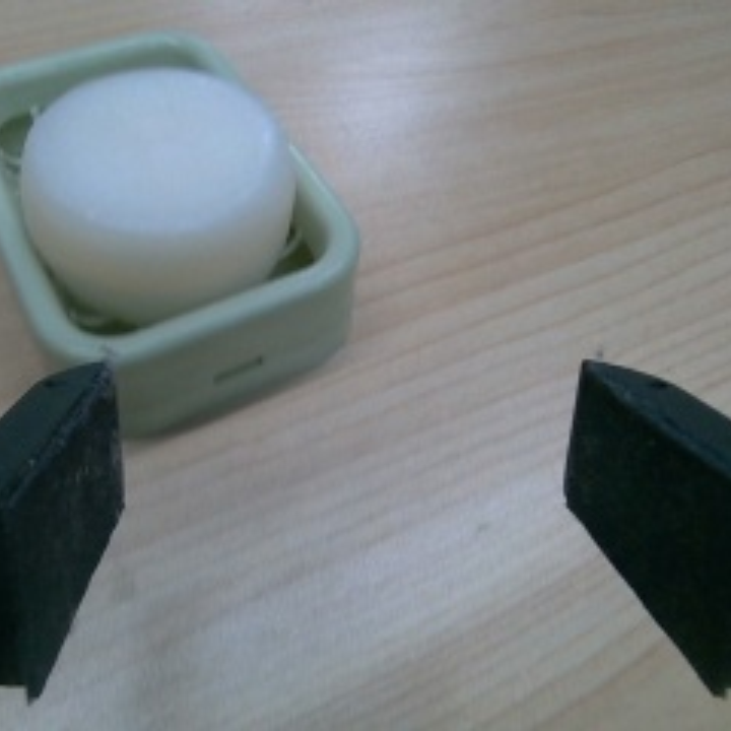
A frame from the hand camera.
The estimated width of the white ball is 64 mm.
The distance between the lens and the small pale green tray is 158 mm.
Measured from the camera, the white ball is 150 mm away.
